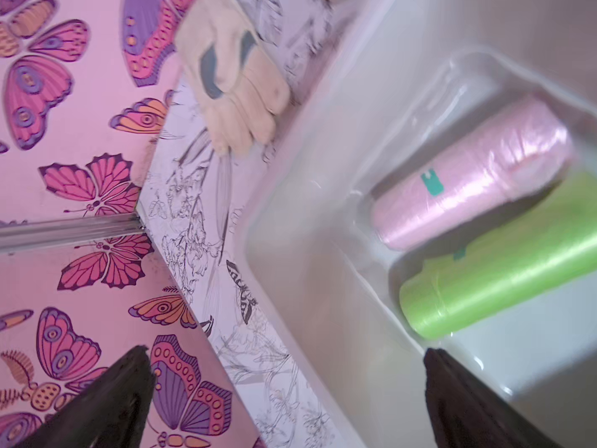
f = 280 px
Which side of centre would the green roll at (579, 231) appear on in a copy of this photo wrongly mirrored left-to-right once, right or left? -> left
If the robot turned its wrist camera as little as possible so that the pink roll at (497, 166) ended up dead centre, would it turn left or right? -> right
